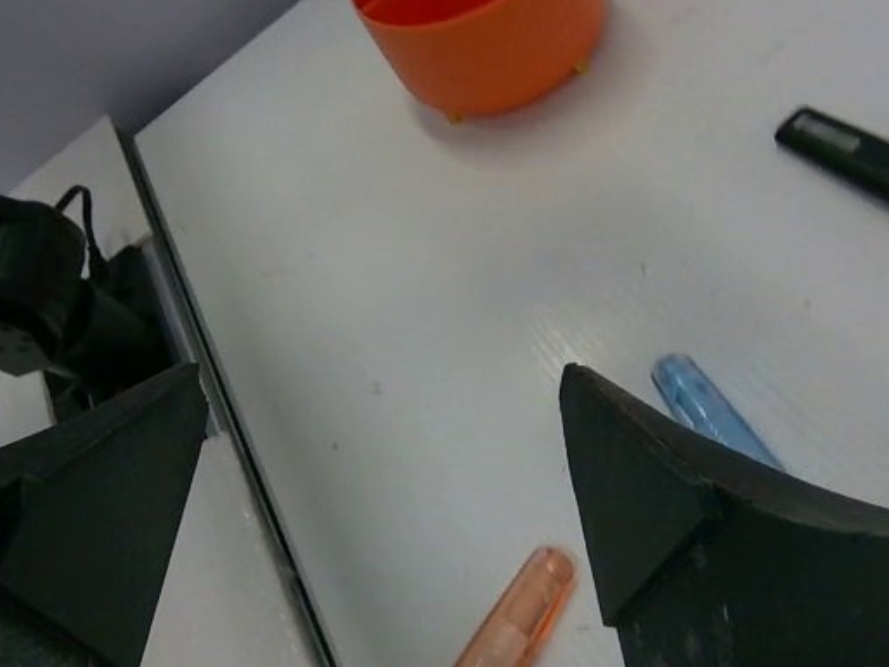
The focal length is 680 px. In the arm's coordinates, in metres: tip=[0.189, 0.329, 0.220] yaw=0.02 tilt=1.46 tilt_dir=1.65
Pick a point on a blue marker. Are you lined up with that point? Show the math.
Blue marker: at (697, 406)
Where the gripper would land if it went straight down: (587, 559)
Error right in the picture ≈ 0.059 m
Error up in the picture ≈ 0.058 m
Picture right, in the arm's axes = (cos(yaw), sin(yaw)) = (cos(0.02), sin(0.02)) = (1.000, 0.020)
Picture up, in the arm's axes = (-sin(yaw), cos(yaw)) = (-0.020, 1.000)
Move = error right · picture right + error up · picture up = 0.059 · (1.000, 0.020) + 0.058 · (-0.020, 1.000) = (0.058, 0.059) m
Target = tip + move = (0.189, 0.329) + (0.058, 0.059) = (0.247, 0.388) m
Length of the move = √(0.058² + 0.059²) = 0.083 m
Lined up (within 0.02 m)? 0.083 ≥ 0.02, so no
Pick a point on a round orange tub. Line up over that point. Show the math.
Round orange tub: at (482, 11)
Where the gripper would land if it went straight down: (587, 559)
Error right in the picture ≈ 0.002 m
Error up in the picture ≈ 0.259 m
Picture right, in the arm's axes = (cos(yaw), sin(yaw)) = (cos(0.02), sin(0.02)) = (1.000, 0.020)
Picture up, in the arm's axes = (-sin(yaw), cos(yaw)) = (-0.020, 1.000)
Move = error right · picture right + error up · picture up = 0.002 · (1.000, 0.020) + 0.259 · (-0.020, 1.000) = (-0.003, 0.259) m
Target = tip + move = (0.189, 0.329) + (-0.003, 0.259) = (0.186, 0.588) m
Length of the move = √((-0.003)² + 0.259²) = 0.259 m
Lined up to begin with (within 0.02 m)? 0.259 ≥ 0.02, so no
